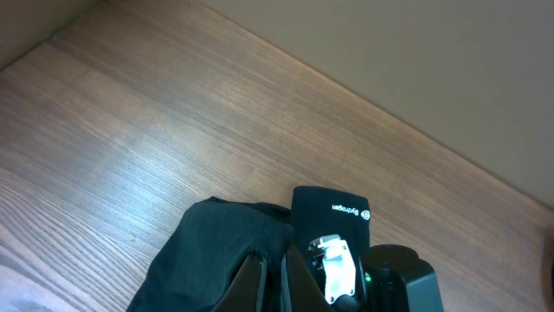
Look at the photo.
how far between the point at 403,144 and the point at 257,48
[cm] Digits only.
38.8
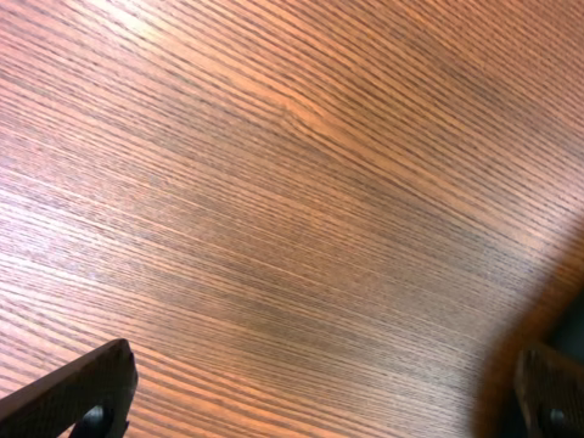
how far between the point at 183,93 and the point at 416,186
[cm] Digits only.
10.1
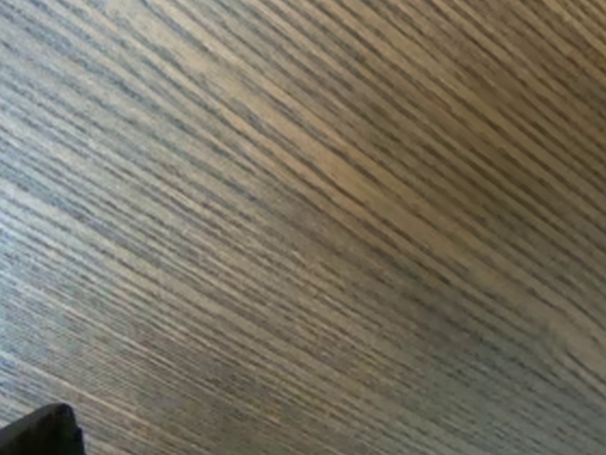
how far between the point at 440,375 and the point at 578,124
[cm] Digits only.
6.3
